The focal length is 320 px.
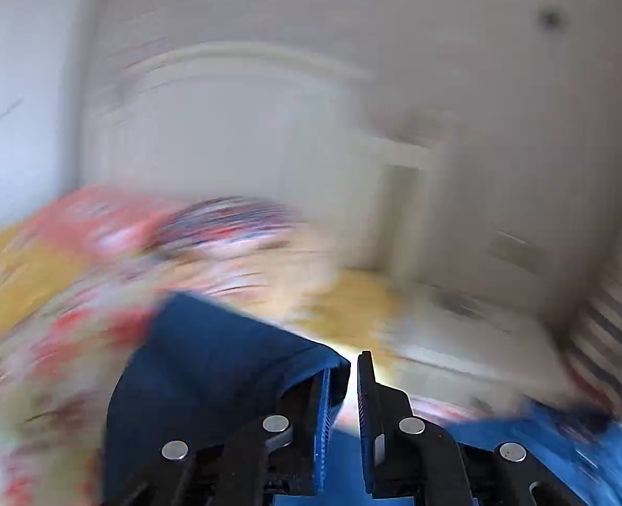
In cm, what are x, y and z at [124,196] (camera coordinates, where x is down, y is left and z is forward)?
(-25.2, 79.1, 119.8)

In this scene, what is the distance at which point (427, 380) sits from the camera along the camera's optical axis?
2.286 ft

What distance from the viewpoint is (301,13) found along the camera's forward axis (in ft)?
2.946

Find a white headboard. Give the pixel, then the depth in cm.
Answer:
(249, 114), 103.1 cm

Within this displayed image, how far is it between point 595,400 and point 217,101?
1.583 meters

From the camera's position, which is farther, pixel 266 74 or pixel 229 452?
pixel 266 74

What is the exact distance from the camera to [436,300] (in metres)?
0.948

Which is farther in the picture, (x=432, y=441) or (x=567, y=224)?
(x=567, y=224)

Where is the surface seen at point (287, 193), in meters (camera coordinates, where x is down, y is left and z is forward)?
(-0.200, 0.082, 1.077)

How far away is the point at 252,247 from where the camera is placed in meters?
0.791

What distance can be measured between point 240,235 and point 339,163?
15.94 inches

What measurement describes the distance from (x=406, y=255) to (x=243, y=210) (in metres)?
0.524

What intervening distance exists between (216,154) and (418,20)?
2.725ft

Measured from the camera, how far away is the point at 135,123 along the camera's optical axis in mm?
1194

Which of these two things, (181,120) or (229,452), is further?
(181,120)

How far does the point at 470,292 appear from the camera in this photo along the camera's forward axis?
100.4 cm

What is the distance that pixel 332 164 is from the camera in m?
1.000

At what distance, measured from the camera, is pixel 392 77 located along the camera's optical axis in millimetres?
882
